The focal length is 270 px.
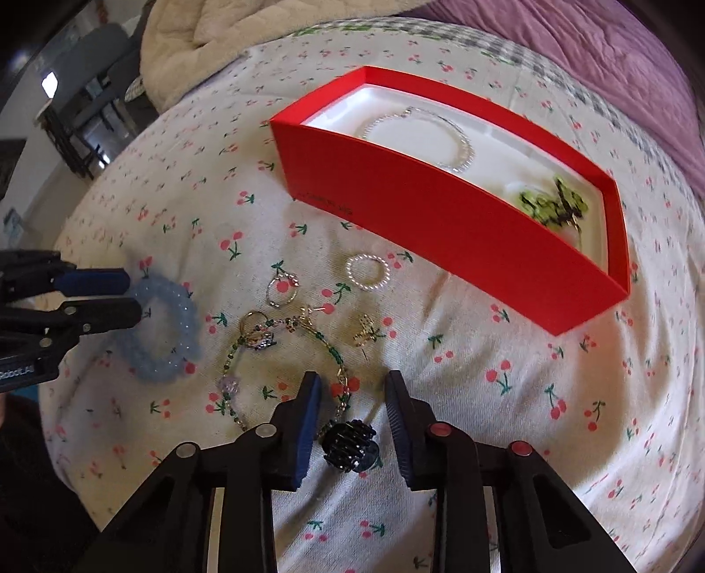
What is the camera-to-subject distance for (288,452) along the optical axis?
0.230ft

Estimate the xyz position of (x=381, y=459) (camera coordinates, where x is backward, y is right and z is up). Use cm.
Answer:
(-10.4, 1.2, -6.5)

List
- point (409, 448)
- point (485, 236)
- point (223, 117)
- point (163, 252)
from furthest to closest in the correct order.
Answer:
1. point (223, 117)
2. point (163, 252)
3. point (485, 236)
4. point (409, 448)

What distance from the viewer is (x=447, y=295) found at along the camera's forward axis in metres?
0.126

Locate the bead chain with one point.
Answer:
(343, 401)

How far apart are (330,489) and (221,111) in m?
0.342

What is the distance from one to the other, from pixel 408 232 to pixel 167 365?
14.3 centimetres

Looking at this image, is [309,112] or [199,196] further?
[199,196]

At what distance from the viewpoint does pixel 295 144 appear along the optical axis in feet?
0.365

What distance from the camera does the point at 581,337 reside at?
116 millimetres

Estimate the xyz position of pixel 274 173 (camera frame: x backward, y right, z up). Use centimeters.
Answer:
(-15.4, -5.1, 8.8)

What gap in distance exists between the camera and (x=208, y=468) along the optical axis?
2.43 inches

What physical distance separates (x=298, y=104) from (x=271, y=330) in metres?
0.119

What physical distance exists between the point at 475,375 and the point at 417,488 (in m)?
0.064

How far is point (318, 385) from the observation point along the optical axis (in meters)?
0.109

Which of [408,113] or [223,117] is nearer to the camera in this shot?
[408,113]

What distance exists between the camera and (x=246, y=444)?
2.70 inches

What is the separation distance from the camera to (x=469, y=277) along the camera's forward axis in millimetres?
125
